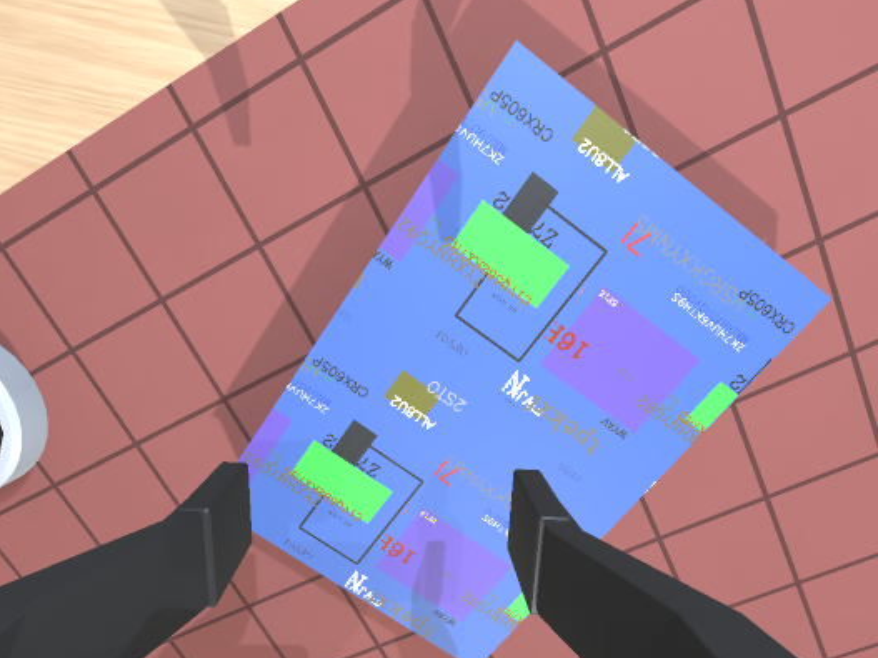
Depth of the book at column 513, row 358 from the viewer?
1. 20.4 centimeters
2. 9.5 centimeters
1
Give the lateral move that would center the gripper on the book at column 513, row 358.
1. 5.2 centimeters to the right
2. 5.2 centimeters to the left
1
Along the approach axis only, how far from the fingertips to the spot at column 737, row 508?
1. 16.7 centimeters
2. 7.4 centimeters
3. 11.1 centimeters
3
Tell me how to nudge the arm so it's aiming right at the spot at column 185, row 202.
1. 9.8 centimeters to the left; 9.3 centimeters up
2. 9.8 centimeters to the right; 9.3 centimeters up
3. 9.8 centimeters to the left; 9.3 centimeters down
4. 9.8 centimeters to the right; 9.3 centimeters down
1
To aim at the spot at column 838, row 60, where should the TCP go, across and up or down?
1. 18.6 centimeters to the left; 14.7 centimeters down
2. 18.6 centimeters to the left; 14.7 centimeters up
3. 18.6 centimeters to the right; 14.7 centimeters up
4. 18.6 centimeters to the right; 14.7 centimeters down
3
